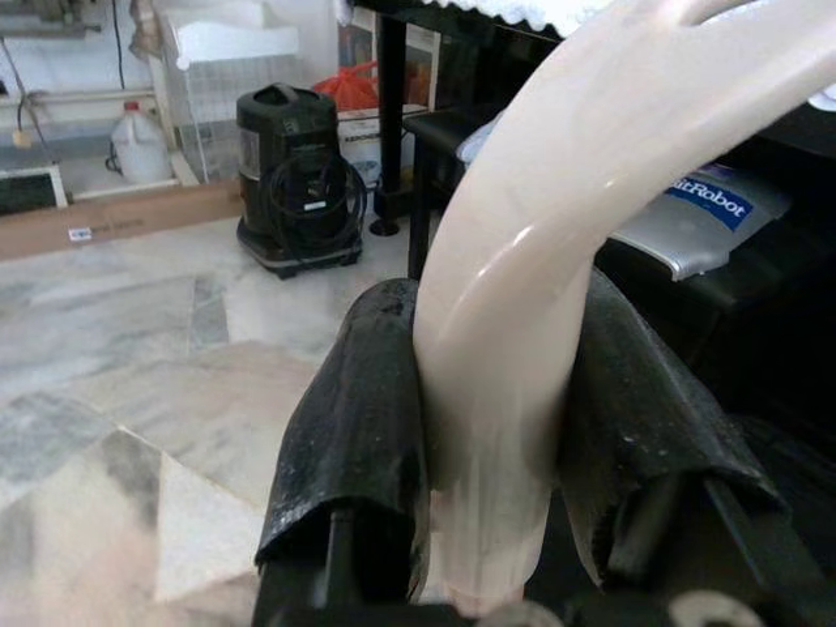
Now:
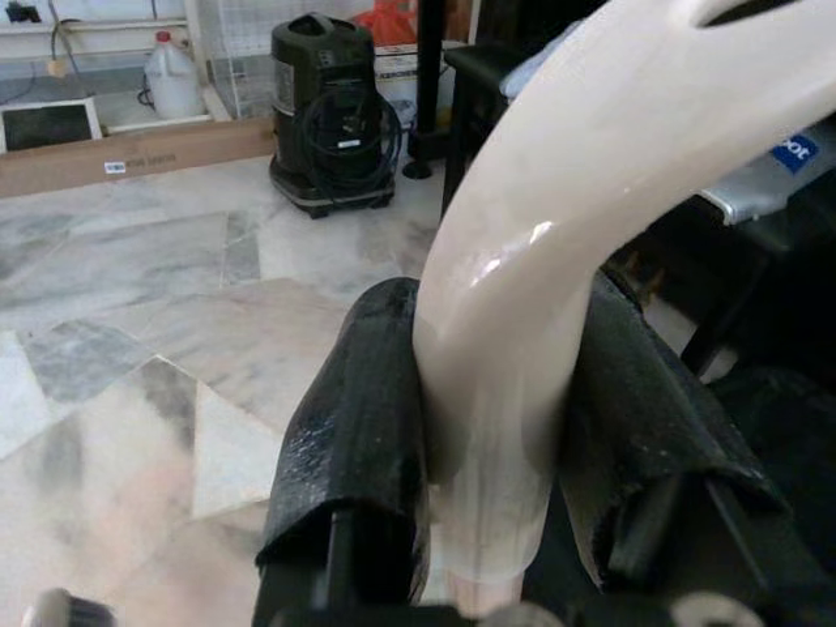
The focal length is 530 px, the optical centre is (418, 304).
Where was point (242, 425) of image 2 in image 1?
[209, 497]
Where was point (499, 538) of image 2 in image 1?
on the gripper
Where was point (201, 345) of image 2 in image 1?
[167, 414]
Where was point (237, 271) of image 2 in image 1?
[203, 335]
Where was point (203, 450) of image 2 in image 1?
[167, 527]
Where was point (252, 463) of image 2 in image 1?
[220, 537]
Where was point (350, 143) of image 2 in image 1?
[316, 205]
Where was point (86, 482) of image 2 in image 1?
[38, 571]
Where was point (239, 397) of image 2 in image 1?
[206, 468]
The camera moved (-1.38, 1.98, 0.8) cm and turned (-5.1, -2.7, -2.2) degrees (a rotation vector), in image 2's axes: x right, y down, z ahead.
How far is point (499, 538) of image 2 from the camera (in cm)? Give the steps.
Match in image 1: it moves with the camera, so can't triangulate
Estimated depth ≈ 9.0 cm
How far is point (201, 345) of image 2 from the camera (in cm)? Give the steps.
Match in image 1: (167, 414)
Lens distortion: small
Corrected for the turn = (167, 414) rotated by (5.1, 2.7, 2.2) degrees = (197, 355)
Parallax in y = 355 - 345 = 10 px
Pixels from centre = 355 - 304 = 51 px
Depth = (focal length · move down - pixels from centre · move ahead) / parallax = (530 · 1.98 - 51 · 0.8) / 10 = (1049.4 - 40.8) / 10 = 1008.6 / 10 = 100.9 cm
